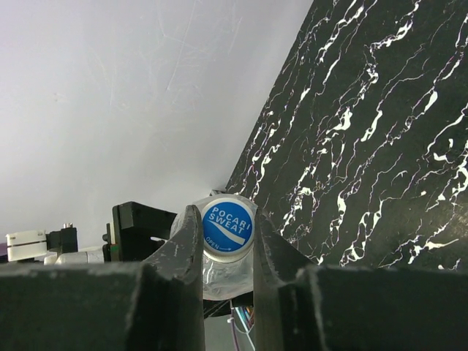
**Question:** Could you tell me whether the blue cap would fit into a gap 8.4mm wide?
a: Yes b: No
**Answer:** b: No

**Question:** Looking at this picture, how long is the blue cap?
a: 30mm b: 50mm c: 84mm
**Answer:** a: 30mm

